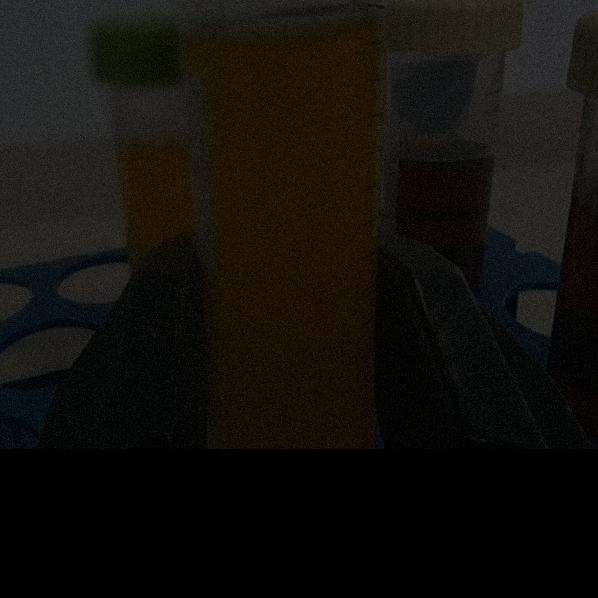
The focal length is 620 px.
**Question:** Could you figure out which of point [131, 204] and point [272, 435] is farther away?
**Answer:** My answer is point [131, 204].

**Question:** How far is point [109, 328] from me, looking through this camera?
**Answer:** Estimated at 73 millimetres.

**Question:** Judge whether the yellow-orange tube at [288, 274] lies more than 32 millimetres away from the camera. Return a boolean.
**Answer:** True

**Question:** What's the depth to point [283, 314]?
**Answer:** I'd estimate 81 millimetres.

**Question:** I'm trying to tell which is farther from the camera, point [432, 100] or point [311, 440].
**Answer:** Point [432, 100], I'd say.

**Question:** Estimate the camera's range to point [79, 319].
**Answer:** Looks like 156 millimetres.

